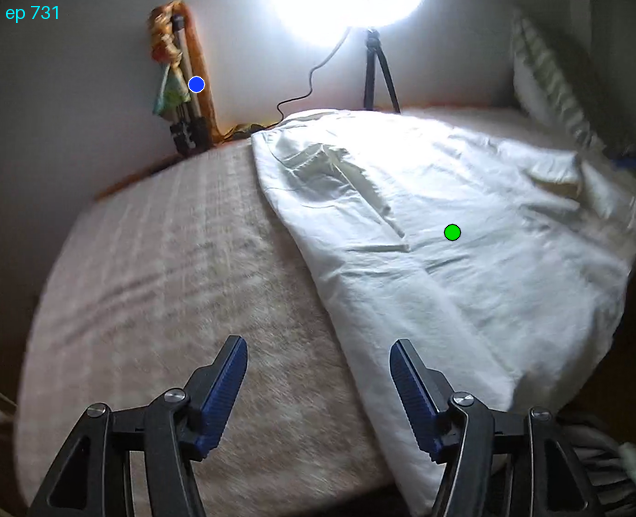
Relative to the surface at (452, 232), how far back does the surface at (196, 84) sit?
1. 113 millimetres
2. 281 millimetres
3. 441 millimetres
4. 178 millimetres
4.
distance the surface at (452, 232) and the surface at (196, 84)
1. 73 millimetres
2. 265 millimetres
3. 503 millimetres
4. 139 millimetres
3.
